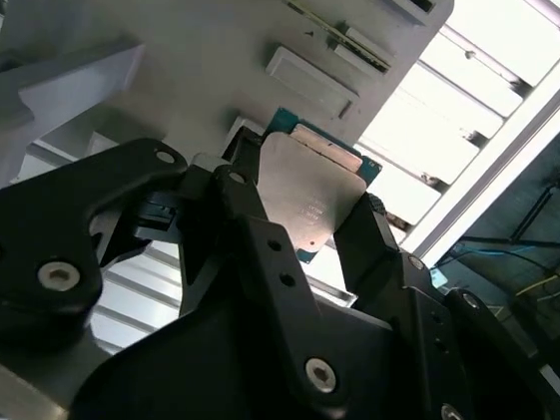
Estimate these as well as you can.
Tell me how far it is between the surface at x=466, y=279 and the cpu at x=311, y=199.
As the crow flies, the surface at x=466, y=279 to the cpu at x=311, y=199 is 133.5 cm.
what is distance of the surface at x=185, y=87 to the camera
The surface at x=185, y=87 is at a depth of 24.1 cm.
Quick check: how far is the surface at x=23, y=118 from the surface at x=185, y=87?
Taking depth into account, the surface at x=23, y=118 and the surface at x=185, y=87 are 13.2 cm apart.
Work out whether the surface at x=466, y=279 or the cpu at x=311, y=199 is the more distant one.
Ranking the surface at x=466, y=279 and the cpu at x=311, y=199 by depth, the farther comes out as the surface at x=466, y=279.
The surface at x=13, y=35 or the surface at x=87, y=59: which one is nearer the camera?
Depth-wise, of the surface at x=13, y=35 and the surface at x=87, y=59, the nearer is the surface at x=87, y=59.
Tell me the distance from the viewpoint to the surface at x=23, y=118.
From where the picture was taken, the surface at x=23, y=118 is about 11.9 cm away.
Distance from camera: which is greater, the surface at x=327, y=93 or the surface at x=557, y=304?
In terms of distance to the camera, between the surface at x=327, y=93 and the surface at x=557, y=304 the larger belongs to the surface at x=557, y=304.
